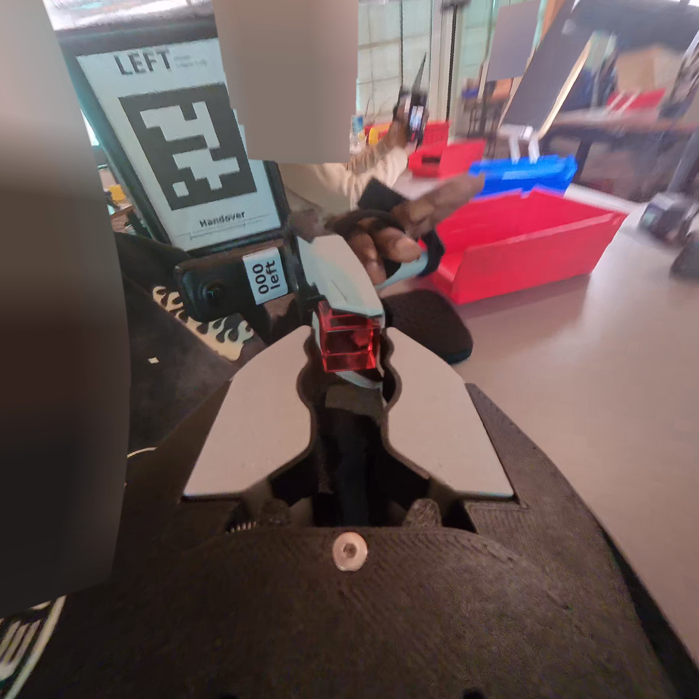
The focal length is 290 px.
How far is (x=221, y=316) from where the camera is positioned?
22.8cm

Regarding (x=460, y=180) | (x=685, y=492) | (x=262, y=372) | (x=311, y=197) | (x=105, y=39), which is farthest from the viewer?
(x=311, y=197)

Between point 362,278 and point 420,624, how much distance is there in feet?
0.349

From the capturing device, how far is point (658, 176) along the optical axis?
80.93 inches

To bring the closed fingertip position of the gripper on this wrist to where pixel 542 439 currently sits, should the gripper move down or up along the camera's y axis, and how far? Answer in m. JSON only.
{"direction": "down", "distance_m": 0.100}

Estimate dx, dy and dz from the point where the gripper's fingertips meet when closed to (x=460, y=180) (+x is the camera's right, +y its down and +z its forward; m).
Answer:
(0.071, -0.100, 0.044)

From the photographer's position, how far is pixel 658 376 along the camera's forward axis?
342 millimetres

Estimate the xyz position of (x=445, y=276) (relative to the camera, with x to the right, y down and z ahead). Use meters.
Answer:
(0.158, -0.120, 0.483)

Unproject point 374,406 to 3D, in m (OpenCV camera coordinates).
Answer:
(0.031, 0.070, 0.360)

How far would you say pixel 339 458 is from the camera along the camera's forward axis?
302 mm

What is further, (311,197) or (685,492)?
(311,197)

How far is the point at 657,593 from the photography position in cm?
20.4

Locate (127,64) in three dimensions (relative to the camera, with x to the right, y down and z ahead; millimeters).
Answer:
(-307, -393, 406)

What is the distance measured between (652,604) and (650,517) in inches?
3.07

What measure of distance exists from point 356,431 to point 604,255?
61.3cm

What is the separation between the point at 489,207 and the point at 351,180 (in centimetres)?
47.8

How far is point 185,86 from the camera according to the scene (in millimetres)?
435

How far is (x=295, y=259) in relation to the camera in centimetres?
19.7

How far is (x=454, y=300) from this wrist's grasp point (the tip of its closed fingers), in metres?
0.405

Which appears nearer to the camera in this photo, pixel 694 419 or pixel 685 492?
pixel 685 492

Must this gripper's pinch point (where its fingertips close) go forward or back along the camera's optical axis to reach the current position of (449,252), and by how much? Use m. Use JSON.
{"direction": "forward", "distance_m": 0.508}

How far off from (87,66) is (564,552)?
2.183 ft

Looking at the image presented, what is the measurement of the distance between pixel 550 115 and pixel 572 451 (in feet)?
3.661

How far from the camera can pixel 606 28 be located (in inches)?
23.35

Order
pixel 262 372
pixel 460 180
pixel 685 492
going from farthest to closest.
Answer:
1. pixel 685 492
2. pixel 460 180
3. pixel 262 372

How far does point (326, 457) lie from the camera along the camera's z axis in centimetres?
30.4

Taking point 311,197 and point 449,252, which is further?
point 311,197
